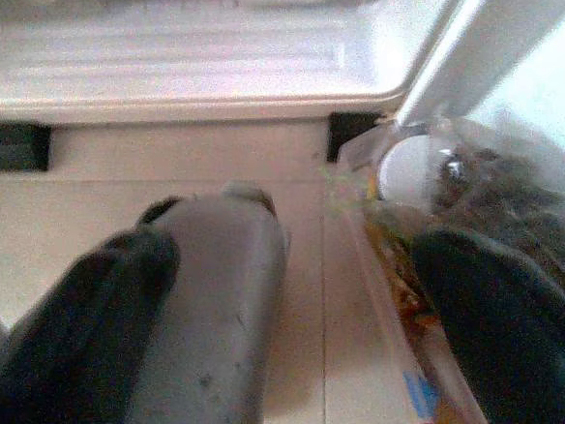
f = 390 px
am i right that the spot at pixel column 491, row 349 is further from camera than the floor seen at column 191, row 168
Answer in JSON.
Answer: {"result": false}
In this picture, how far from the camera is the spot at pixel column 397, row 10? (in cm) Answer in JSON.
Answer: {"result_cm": 41.7}
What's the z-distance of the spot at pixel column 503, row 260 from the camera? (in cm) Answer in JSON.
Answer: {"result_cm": 7.5}
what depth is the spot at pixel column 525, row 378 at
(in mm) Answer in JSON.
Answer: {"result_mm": 67}
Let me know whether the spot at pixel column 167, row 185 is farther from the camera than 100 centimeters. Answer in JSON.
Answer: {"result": false}
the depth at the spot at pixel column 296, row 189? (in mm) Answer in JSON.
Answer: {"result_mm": 510}
